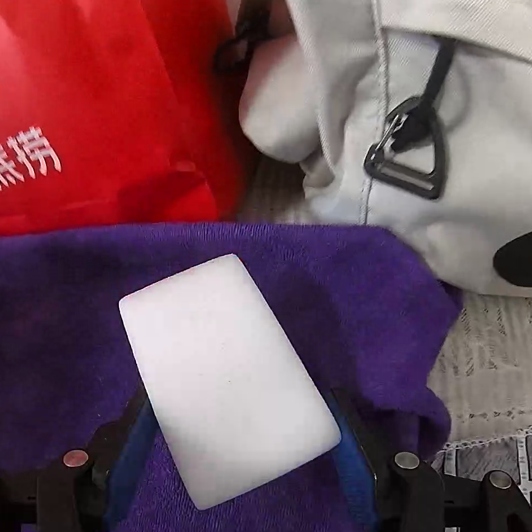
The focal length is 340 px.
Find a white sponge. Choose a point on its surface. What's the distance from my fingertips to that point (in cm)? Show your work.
Where the fingertips would meet: at (243, 400), depth ≈ 12.9 cm
White sponge: at (241, 412), depth ≈ 9.9 cm
Ahead = object depth − fingertip depth = 9.9 − 12.9 = -3.0 cm
Right of the fingertips ≈ -0.1 cm
Down from the fingertips ≈ -0.5 cm
Straight-line distance = √(ahead² + right² + down²) = √((-3.0)² + (-0.1)² + (-0.5)²) = 3.0 cm
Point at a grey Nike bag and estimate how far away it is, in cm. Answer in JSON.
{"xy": [463, 93], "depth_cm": 8.1}
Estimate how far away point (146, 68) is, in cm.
10.0
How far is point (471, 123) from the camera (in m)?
0.087
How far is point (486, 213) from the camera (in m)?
0.105
